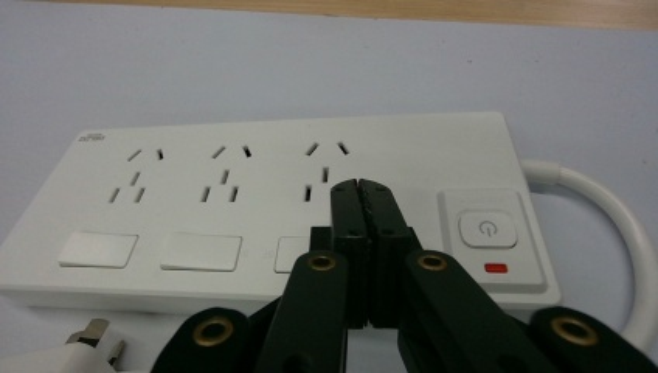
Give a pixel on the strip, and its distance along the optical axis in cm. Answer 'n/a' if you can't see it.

(233, 202), 13.8cm

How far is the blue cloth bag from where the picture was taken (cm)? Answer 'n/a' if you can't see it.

n/a

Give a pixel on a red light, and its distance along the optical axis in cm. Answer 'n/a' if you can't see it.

(495, 269), 10.6cm

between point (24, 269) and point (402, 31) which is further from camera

point (402, 31)

